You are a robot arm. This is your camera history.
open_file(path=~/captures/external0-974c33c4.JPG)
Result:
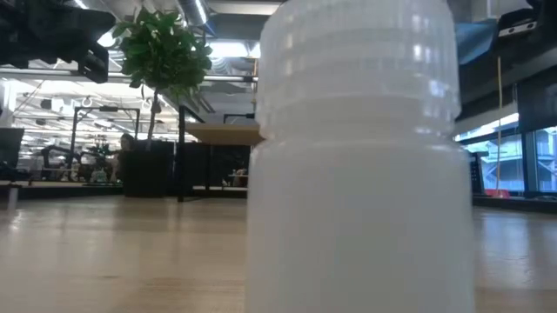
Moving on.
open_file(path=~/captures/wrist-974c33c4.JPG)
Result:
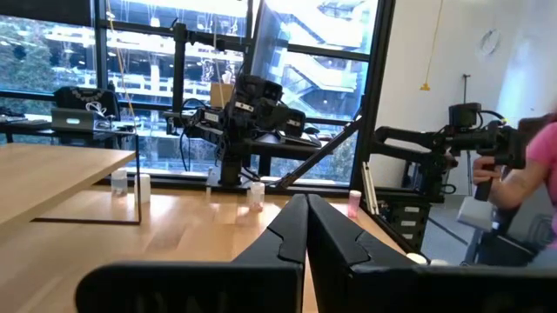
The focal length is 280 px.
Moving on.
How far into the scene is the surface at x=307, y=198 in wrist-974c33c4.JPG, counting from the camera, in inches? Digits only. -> 3.9
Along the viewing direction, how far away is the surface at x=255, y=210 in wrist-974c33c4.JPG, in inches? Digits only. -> 25.7
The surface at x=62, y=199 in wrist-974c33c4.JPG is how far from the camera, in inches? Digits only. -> 11.6
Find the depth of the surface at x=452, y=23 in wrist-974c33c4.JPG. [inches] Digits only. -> 85.3
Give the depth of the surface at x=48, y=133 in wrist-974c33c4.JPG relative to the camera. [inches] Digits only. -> 69.1
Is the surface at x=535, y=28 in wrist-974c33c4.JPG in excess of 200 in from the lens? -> no
